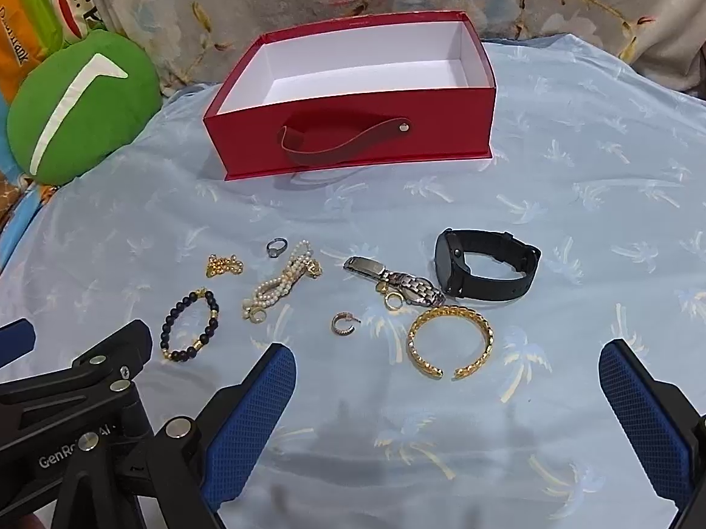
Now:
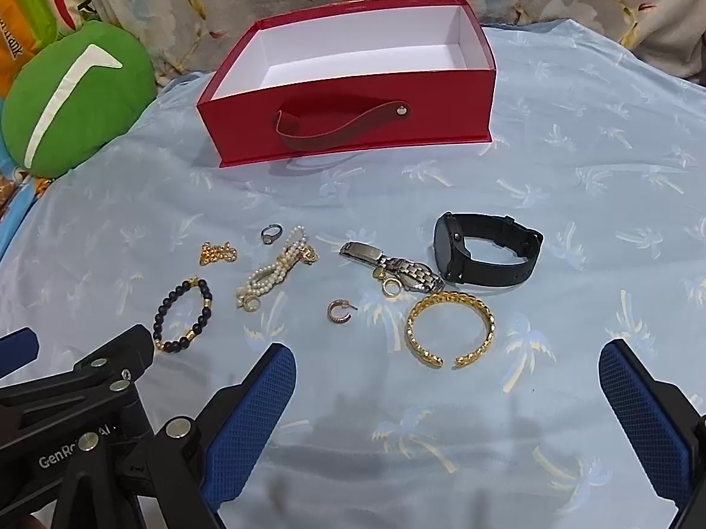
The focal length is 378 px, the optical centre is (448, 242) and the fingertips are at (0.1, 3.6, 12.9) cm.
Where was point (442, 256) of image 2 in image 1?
[443, 271]
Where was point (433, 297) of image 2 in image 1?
[434, 310]
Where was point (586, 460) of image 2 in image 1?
[580, 467]
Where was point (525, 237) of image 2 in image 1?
[523, 252]
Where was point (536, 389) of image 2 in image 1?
[532, 399]
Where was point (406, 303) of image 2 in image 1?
[407, 317]
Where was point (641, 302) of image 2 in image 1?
[636, 315]
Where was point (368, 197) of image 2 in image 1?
[371, 212]
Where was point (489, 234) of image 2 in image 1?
[488, 250]
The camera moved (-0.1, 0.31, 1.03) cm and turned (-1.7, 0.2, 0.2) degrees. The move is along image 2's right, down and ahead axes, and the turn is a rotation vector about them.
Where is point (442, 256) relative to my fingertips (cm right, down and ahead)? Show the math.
Match in image 1: (443, 271)
Lens distortion: small
With the camera's turn undone = (443, 271) rotated by (1.7, -0.2, -0.2) degrees = (442, 260)
Shift in y = 260 - 256 = 4 px, too small to triangulate
Depth by eye ~ 27.6 cm
Right of the camera = (x - centre x) * depth / focal length = (442 - 448) * 27.6 / 378 = -0.4 cm
Down from the camera = (y - centre y) * depth / focal length = (256 - 242) * 27.6 / 378 = 1.0 cm
Offset = (right, down, depth) - fingertips = (-0.4, 1.0, 27.6) - (0.1, 3.6, 12.9) = (-0.5, -2.6, 14.7) cm
Between the fingers? no
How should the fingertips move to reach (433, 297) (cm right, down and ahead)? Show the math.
Match in image 1: (434, 310)
Lens distortion: small
With the camera's turn undone = (434, 310) rotated by (1.7, -0.2, -0.2) degrees = (433, 299)
Shift in y = 299 - 297 = 2 px, too small to triangulate
Depth by eye ~ 26.7 cm
Right of the camera = (x - centre x) * depth / focal length = (433 - 448) * 26.7 / 378 = -1.1 cm
Down from the camera = (y - centre y) * depth / focal length = (297 - 242) * 26.7 / 378 = 3.9 cm
Offset = (right, down, depth) - fingertips = (-1.1, 3.9, 26.7) - (0.1, 3.6, 12.9) = (-1.2, 0.3, 13.8) cm
Between the fingers? no
